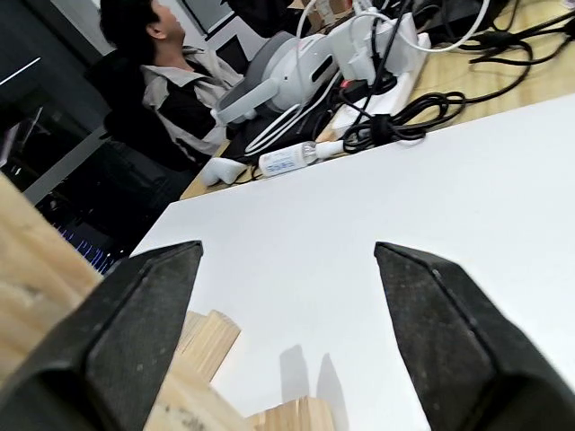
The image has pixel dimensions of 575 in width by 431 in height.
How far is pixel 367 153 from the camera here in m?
0.340

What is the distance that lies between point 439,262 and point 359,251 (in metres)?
0.180

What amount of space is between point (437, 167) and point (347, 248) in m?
0.116

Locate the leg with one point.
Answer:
(31, 270)

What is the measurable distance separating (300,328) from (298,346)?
0.015m

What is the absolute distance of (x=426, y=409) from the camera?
69 millimetres

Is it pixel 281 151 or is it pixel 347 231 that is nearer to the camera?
pixel 347 231

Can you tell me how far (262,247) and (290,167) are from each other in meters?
0.146

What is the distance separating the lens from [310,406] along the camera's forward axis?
0.525ft

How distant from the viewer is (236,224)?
1.345ft

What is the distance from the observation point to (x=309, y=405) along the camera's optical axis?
16.0 cm

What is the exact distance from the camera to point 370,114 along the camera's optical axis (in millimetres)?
350

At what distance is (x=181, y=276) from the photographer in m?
0.085

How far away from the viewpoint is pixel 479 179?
0.227m

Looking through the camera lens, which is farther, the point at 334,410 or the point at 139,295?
the point at 334,410

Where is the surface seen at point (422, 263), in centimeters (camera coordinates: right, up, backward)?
(3.5, -0.8, -7.0)

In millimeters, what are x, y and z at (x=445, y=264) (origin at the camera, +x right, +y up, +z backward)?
(40, -8, -68)

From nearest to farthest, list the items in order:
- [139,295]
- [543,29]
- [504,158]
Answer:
[139,295] → [504,158] → [543,29]
